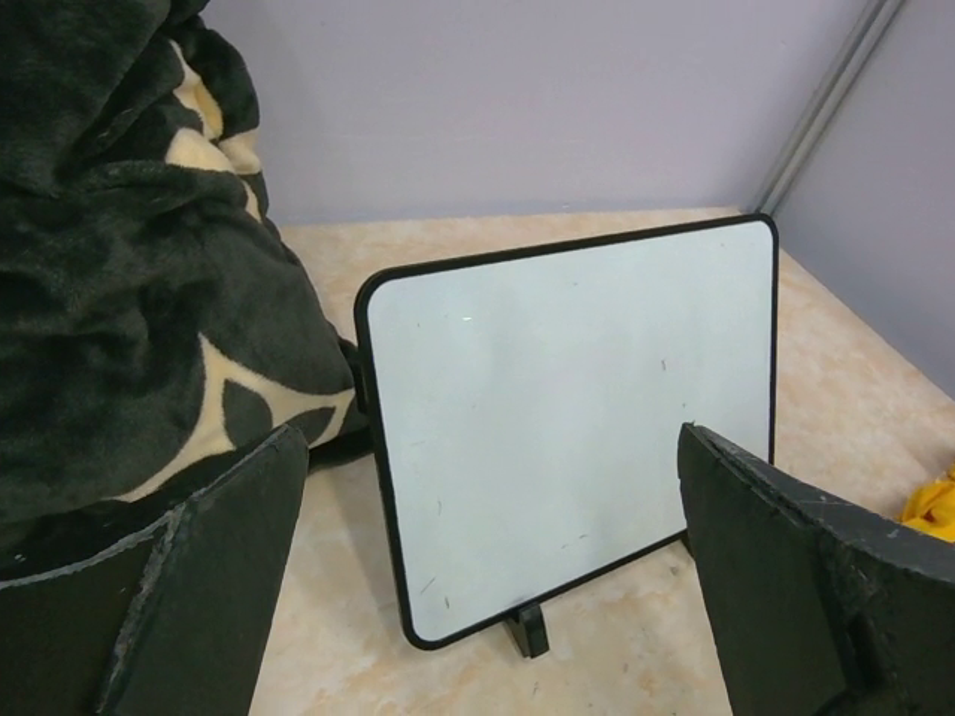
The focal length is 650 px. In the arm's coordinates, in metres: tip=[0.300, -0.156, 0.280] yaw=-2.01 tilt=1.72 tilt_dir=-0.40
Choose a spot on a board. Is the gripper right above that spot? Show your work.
Board: pixel (493, 434)
Where the gripper would land: below the image
Error right in the image ≈ 0.034 m
Error up in the image ≈ 0.137 m
Image right, in the arm's axes = (cos(yaw), sin(yaw)) = (cos(-2.01), sin(-2.01)) = (-0.425, -0.905)
Image up, in the arm's axes = (-sin(yaw), cos(yaw)) = (0.905, -0.425)
Move = error right × image right + error up × image up = 0.034 × (-0.425, -0.905) + 0.137 × (0.905, -0.425) = (0.110, -0.089) m
Goal = tip + move = (0.300, -0.156) + (0.110, -0.089) = (0.410, -0.245) m
Length of the move = √(0.110² + (-0.089)²) = 0.141 m
Lined up (within 0.02 m)? 0.141 ≥ 0.02, so no
